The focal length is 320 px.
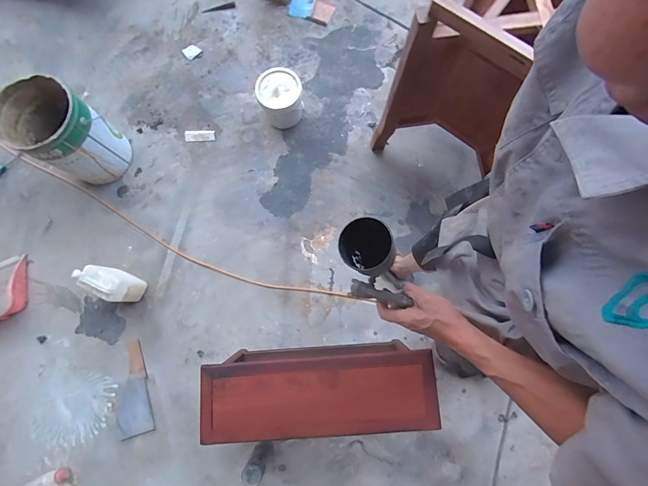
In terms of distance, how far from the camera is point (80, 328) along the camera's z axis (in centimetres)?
130.0

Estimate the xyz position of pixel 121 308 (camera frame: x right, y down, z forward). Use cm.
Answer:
(-81.4, 26.4, 129.7)

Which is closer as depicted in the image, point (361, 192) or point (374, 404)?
point (374, 404)

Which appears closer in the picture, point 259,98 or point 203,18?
point 259,98

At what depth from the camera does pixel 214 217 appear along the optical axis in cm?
137.5

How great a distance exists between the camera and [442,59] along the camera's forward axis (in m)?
0.964

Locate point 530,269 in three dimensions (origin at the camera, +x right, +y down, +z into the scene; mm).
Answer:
(166, 22, 260)

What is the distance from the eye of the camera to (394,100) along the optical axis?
1069 millimetres

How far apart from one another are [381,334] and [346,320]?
148 millimetres

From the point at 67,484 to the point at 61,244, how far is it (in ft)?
2.956

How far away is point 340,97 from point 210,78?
608 millimetres

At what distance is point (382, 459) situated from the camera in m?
1.199

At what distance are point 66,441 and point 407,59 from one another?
1.758 meters

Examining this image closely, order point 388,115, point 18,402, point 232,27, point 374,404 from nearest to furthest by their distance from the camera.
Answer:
point 374,404
point 388,115
point 18,402
point 232,27

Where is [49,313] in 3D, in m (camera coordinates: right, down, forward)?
(-1.100, 0.282, 1.297)

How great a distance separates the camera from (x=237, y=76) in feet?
4.868

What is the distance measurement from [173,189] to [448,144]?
118.9cm

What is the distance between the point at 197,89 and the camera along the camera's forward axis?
147.8cm

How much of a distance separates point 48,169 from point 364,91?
1.405 m

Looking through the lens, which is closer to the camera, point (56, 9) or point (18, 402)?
point (18, 402)

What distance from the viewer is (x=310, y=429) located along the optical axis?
924 mm

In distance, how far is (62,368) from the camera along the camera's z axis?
49.96 inches

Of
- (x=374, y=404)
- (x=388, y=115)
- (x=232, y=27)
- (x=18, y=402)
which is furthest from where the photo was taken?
(x=232, y=27)
